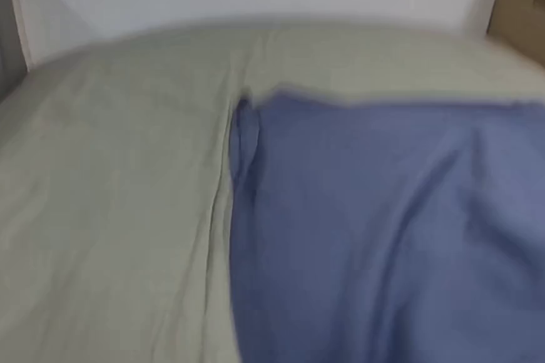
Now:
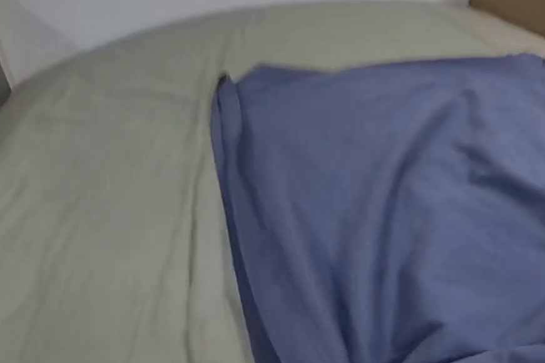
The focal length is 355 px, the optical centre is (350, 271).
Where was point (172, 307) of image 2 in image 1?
[187, 329]
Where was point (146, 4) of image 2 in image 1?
[171, 0]
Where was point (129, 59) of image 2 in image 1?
[150, 57]
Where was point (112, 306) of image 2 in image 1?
[129, 321]
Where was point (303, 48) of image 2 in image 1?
[323, 70]
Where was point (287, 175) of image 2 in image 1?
[301, 211]
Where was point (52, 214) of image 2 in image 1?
[68, 217]
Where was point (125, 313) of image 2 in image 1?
[142, 330]
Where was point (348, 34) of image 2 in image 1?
[367, 59]
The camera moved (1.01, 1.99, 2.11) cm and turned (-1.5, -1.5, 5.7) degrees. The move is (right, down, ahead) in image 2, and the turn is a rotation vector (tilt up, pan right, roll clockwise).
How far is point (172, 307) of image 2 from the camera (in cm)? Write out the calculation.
Match in image 1: (187, 329)
Lens distortion: too large to triangulate
Depth ~ 18.8 cm
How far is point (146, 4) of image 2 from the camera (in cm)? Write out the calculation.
Match in image 1: (171, 0)
Lens distortion: too large to triangulate
Depth ~ 67.8 cm
